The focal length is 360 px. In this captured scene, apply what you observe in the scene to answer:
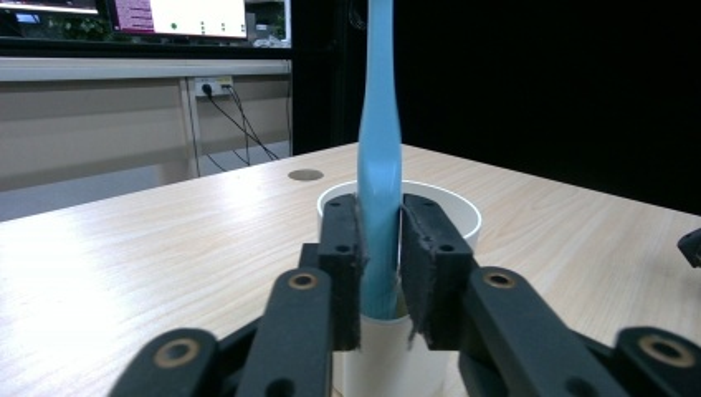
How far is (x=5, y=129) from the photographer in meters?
1.03

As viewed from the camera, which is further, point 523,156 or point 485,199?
point 523,156

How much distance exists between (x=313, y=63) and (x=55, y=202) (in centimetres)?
98.5

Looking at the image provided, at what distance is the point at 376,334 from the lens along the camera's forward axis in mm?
106

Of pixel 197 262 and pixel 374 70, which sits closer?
pixel 374 70

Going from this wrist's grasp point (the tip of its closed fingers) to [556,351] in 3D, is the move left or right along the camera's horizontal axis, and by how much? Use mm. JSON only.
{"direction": "right", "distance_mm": 20}

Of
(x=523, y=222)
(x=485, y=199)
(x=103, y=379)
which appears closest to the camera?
(x=103, y=379)

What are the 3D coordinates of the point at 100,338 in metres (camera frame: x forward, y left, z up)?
(0.211, 0.148, -0.083)

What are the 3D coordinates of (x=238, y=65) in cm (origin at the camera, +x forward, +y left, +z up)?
(142.2, 44.4, 53.1)

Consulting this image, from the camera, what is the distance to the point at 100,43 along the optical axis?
0.83 metres

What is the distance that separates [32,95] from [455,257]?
1.39m

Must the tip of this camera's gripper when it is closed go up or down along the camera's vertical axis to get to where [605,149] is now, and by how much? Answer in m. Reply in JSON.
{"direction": "up", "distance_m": 0.108}

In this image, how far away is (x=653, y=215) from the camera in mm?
414

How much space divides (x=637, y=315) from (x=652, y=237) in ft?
0.53

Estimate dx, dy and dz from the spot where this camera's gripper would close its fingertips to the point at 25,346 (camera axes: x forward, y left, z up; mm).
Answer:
(89, 194, -76)

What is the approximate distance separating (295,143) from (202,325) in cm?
117.2

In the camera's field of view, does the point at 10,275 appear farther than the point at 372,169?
Yes

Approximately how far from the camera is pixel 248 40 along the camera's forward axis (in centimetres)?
166.2

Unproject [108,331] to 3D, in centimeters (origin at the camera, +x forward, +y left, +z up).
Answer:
(21.5, 14.7, -8.0)

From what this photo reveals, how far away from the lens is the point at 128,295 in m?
0.25

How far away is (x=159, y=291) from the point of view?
0.25 m

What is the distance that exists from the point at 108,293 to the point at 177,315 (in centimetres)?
5.9

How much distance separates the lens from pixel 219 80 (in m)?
1.40

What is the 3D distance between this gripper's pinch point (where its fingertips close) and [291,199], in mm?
307

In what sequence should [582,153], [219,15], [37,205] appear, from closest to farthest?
[582,153] → [37,205] → [219,15]

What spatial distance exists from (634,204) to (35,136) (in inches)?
57.58

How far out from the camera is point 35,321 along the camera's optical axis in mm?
220
